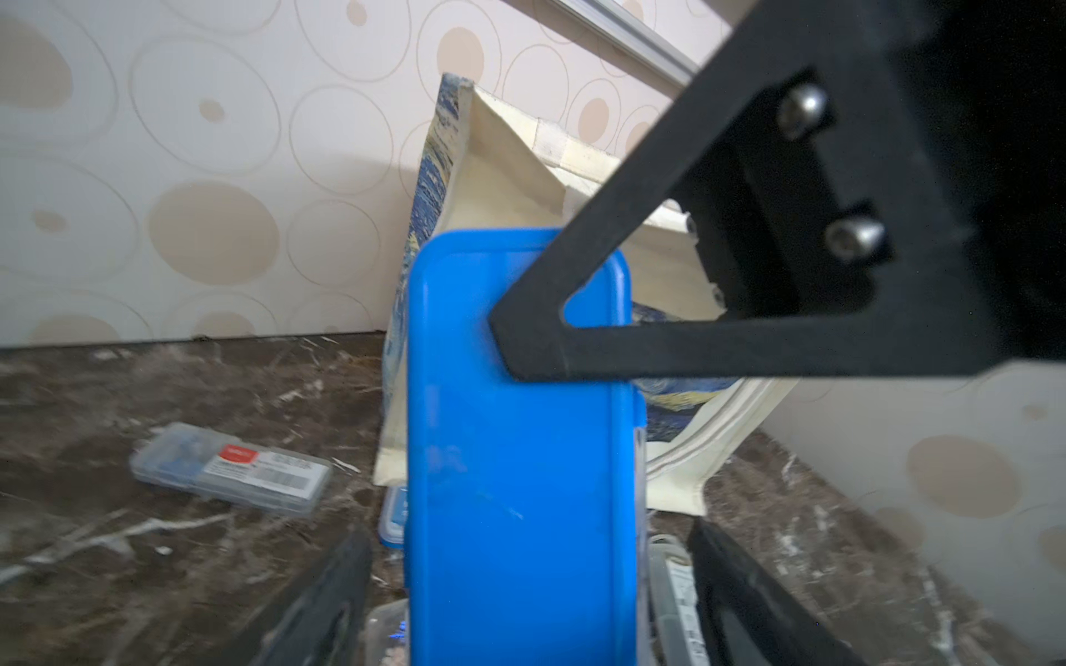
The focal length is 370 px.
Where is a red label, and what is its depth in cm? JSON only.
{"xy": [235, 454], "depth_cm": 28.8}
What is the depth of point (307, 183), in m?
0.407
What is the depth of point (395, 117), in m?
0.421
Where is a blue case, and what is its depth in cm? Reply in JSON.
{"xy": [519, 539], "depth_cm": 7.7}
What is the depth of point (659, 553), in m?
0.342
